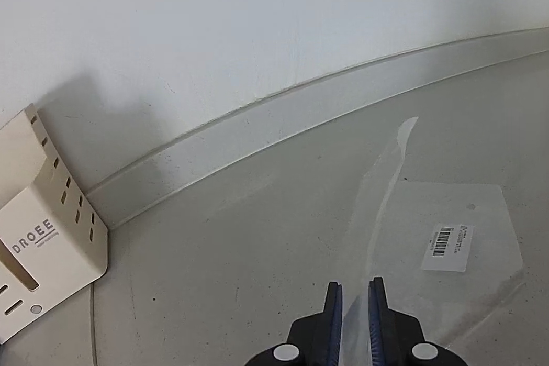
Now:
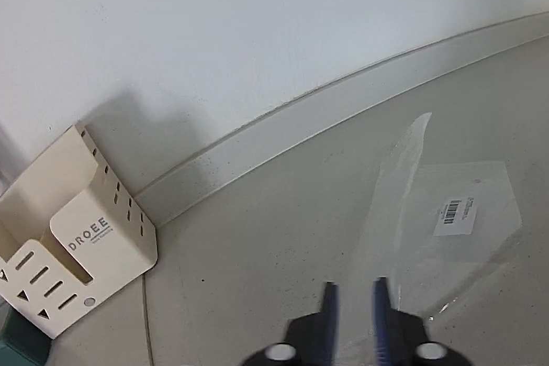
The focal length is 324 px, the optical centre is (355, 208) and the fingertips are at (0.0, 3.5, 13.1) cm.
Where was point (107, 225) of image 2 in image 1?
[52, 228]
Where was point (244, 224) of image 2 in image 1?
[204, 235]
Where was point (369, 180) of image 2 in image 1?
[346, 193]
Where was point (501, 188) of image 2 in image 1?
[498, 216]
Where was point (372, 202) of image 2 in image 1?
[351, 219]
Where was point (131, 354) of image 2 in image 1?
out of view
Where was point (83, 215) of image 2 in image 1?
[27, 215]
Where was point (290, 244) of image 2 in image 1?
[256, 262]
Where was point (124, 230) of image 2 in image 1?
[71, 234]
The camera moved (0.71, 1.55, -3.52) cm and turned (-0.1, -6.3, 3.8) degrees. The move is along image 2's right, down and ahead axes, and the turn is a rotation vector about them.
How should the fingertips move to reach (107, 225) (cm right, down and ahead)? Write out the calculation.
Match in image 1: (52, 228)
Lens distortion: too large to triangulate
Estimated depth ≈ 23.9 cm
Right of the camera ≈ -23.5 cm
Down from the camera ≈ 1.6 cm
Offset = (right, down, depth) - fingertips = (-23.5, 1.6, 23.9) - (0.0, 3.5, 13.1) = (-23.5, -1.9, 10.8) cm
If I closed now, would that point be between the fingertips? no
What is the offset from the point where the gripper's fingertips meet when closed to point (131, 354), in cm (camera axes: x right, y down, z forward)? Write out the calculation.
Match in image 1: out of view, so can't triangulate
Estimated depth ≈ 21.8 cm
Right of the camera ≈ -20.3 cm
Down from the camera ≈ 13.2 cm
Offset = (right, down, depth) - fingertips = (-20.3, 13.2, 21.8) - (0.0, 3.5, 13.1) = (-20.3, 9.7, 8.7) cm
If I closed now, would that point be between the fingertips? no
